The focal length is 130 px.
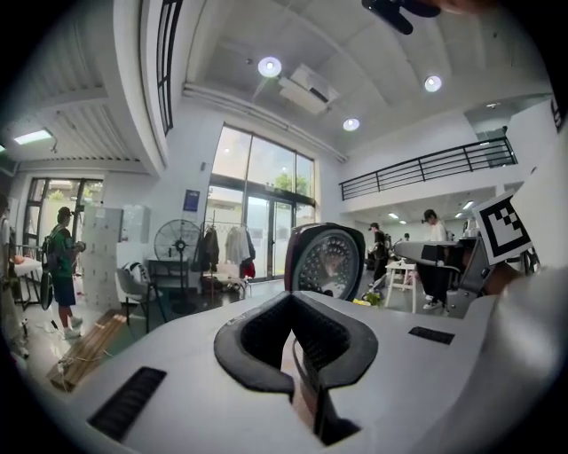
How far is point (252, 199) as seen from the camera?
11.433ft

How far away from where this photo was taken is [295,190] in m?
4.334

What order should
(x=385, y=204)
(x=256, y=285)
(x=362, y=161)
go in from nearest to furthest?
1. (x=256, y=285)
2. (x=385, y=204)
3. (x=362, y=161)

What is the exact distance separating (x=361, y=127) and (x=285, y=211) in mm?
4513

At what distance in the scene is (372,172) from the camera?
4191 mm

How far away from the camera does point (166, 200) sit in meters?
2.090

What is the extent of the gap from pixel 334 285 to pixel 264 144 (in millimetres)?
4502

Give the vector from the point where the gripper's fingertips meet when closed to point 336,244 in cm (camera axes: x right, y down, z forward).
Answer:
(11.5, -0.7, 22.5)

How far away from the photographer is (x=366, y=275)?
4.174 metres

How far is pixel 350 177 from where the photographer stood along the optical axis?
494.9 cm

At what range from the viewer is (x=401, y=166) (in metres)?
3.431

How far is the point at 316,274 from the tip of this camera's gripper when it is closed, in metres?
0.215

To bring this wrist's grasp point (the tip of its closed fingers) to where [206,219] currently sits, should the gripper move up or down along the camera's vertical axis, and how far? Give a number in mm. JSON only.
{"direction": "up", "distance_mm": 210}

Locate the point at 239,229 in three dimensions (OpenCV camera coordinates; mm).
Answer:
(-1065, 58, 2772)

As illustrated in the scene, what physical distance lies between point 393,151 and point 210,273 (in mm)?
6389

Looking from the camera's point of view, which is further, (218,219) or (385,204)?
(385,204)

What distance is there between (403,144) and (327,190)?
3.204m

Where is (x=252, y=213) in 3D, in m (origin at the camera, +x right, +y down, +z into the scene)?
(-0.963, -0.350, 3.465)

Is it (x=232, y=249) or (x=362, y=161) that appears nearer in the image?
(x=232, y=249)

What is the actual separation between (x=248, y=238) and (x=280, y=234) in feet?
4.010

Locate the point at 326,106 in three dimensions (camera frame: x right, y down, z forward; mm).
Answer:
(1078, -3501, 3087)

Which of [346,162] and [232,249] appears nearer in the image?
[232,249]

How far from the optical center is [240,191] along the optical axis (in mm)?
3284

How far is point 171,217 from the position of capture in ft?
7.021

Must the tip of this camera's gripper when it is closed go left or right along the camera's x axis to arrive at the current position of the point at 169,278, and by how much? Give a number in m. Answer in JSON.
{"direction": "left", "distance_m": 2.209}

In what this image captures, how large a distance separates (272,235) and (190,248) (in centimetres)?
206.7

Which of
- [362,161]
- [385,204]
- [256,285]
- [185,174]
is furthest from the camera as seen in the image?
[362,161]
